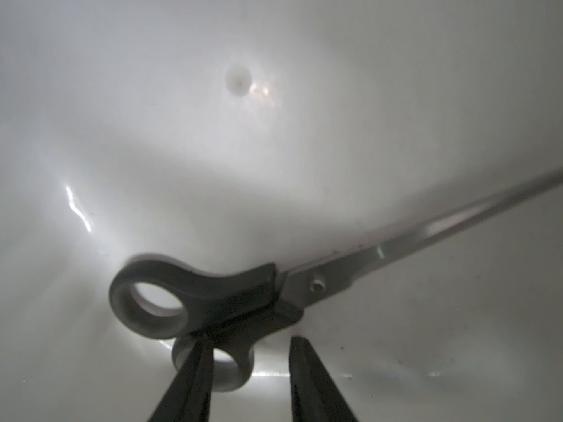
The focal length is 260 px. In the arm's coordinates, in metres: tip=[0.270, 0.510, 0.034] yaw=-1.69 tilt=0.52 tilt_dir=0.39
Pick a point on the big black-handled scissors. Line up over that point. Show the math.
Big black-handled scissors: at (235, 309)
Where the gripper would land: (257, 342)
Offset right in the image ≈ -0.007 m
Offset up in the image ≈ 0.013 m
Image right, in the arm's axes = (cos(yaw), sin(yaw)) = (cos(-1.69), sin(-1.69)) = (-0.119, -0.993)
Image up, in the arm's axes = (-sin(yaw), cos(yaw)) = (0.993, -0.119)
Move = offset right × image right + offset up × image up = -0.007 × (-0.119, -0.993) + 0.013 × (0.993, -0.119) = (0.014, 0.005) m
Target = tip + move = (0.270, 0.510) + (0.014, 0.005) = (0.284, 0.515) m
Length of the move = √(0.014² + 0.005²) = 0.015 m
Lined up before the move (within 0.02 m)? 0.015 < 0.02, so yes
